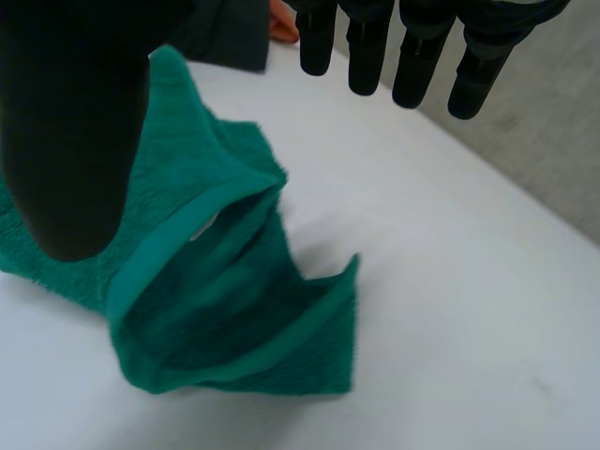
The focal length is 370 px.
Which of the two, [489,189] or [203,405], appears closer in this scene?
[203,405]

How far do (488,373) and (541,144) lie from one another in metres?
0.444

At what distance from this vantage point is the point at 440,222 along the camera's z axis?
440mm

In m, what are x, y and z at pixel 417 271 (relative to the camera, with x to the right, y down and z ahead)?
(0.118, 0.049, 0.362)

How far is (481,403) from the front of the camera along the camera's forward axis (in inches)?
11.21

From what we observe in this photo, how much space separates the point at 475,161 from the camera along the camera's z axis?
0.631 m

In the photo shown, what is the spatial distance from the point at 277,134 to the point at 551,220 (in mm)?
469

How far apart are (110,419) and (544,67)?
68.5 cm

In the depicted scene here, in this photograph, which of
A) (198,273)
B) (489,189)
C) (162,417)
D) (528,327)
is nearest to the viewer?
(162,417)

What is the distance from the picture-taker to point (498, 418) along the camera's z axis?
0.923 feet

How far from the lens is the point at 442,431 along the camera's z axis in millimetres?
257

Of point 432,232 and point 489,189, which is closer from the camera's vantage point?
point 432,232

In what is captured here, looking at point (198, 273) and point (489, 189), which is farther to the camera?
point (489, 189)

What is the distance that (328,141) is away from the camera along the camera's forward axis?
0.470m

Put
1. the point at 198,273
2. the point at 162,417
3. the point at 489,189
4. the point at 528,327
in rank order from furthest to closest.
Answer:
the point at 489,189 > the point at 528,327 > the point at 198,273 > the point at 162,417

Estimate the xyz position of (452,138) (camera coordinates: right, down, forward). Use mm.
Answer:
(280, -151, 662)

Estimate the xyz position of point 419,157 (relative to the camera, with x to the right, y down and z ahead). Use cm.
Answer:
(18.1, -9.4, 54.4)

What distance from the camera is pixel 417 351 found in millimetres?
296

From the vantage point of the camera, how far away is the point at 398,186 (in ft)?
1.511

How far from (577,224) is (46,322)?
28.15 inches

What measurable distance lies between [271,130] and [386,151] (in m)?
0.174

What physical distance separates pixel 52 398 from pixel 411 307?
26.5 cm

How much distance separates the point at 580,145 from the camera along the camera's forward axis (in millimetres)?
558
